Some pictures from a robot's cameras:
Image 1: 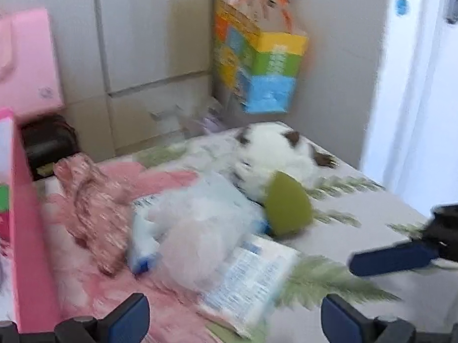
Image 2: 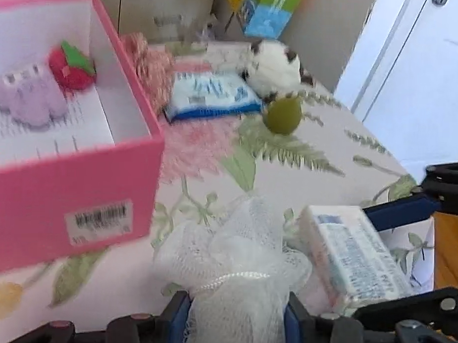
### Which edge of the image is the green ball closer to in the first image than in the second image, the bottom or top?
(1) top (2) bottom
2

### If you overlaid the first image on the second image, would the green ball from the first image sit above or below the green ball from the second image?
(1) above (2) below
2

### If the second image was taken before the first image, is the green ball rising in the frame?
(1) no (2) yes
1

